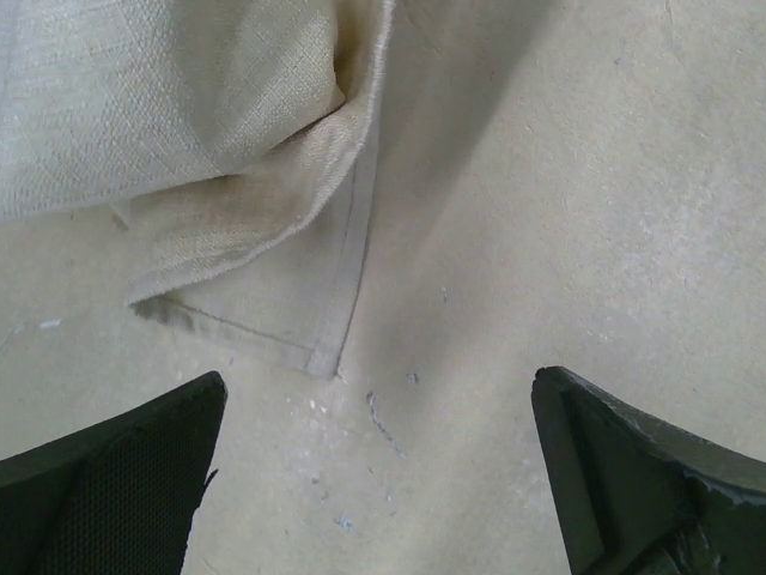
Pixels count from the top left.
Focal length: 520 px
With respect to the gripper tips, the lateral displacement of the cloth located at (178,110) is 0.053 meters left.
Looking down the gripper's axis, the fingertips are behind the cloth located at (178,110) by 0.043 meters.
